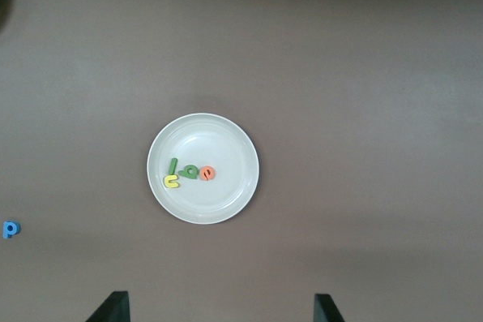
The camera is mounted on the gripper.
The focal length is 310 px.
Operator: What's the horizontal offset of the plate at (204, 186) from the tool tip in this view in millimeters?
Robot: Left by 60 mm
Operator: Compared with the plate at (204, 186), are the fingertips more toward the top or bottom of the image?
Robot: Bottom
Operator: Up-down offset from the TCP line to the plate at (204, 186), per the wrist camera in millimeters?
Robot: Up by 10 mm
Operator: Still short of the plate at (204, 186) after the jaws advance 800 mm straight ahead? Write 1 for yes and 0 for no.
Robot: 0
